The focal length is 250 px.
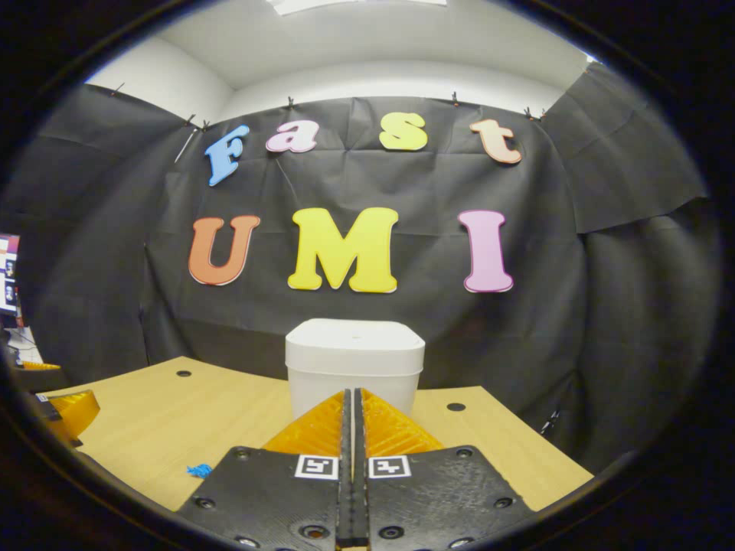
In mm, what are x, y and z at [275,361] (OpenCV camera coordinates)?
(-299, 318, 712)

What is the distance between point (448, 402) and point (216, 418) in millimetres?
616

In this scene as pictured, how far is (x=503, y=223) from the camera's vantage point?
688 millimetres

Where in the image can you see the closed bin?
(354, 366)

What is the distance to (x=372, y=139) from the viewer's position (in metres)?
0.800

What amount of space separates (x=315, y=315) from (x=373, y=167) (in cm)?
60.3

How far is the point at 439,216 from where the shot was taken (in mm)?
743

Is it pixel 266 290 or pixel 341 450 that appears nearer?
pixel 341 450

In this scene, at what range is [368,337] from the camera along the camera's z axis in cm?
34.7

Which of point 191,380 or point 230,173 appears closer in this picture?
point 191,380

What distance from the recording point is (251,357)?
718 mm

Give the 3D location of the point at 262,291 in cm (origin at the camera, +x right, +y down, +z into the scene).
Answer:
(-34.4, 5.7, 74.8)

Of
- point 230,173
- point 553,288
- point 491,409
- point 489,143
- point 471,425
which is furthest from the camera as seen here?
point 230,173

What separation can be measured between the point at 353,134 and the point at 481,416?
1146mm

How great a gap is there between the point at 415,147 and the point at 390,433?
94.6 centimetres

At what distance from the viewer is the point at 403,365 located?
29.9 cm

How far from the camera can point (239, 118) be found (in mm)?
839

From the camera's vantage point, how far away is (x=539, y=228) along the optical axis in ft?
2.207
